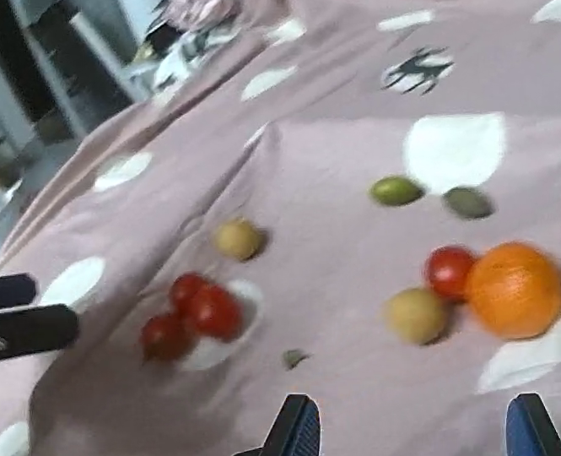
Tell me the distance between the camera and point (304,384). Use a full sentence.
From the look of it, point (304,384) is 249 mm from the camera.

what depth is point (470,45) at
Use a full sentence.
Point (470,45) is at a depth of 491 mm.

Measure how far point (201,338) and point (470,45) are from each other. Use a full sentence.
In the real scene, point (201,338) and point (470,45) are separated by 396 mm, point to point.

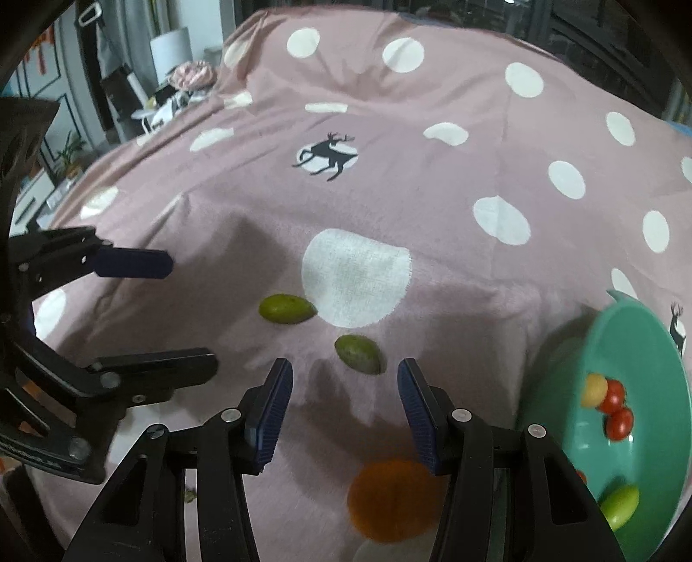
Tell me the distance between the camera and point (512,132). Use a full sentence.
From the look of it, point (512,132) is 290 mm from the camera.

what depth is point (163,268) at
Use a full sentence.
Point (163,268) is at a depth of 140 mm.

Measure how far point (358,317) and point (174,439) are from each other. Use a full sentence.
In the real scene, point (358,317) and point (174,439) are separated by 125 mm, point to point.

